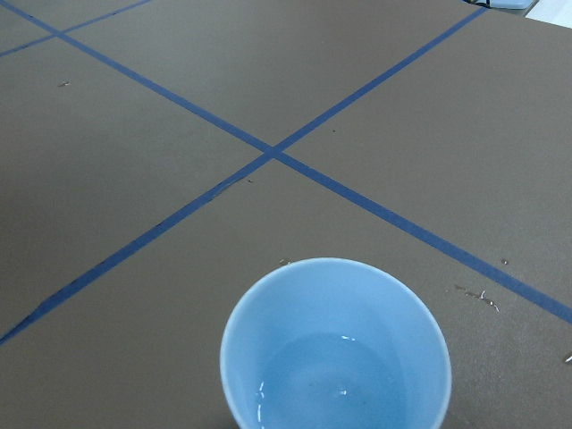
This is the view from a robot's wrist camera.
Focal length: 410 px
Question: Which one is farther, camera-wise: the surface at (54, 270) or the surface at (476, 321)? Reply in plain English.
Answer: The surface at (54, 270), I'd say.

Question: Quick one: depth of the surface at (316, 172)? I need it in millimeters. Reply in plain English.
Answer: Close to 328 mm.

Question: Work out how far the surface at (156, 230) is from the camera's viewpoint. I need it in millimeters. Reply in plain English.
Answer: Maybe 293 mm.

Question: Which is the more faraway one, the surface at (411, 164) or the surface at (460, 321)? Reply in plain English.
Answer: My answer is the surface at (411, 164).

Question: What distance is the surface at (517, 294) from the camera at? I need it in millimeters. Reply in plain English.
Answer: I'd estimate 245 mm.

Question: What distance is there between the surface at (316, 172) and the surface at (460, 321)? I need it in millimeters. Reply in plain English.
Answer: My estimate is 152 mm.

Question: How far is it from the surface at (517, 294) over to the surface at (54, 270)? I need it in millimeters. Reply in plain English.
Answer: It's about 291 mm.

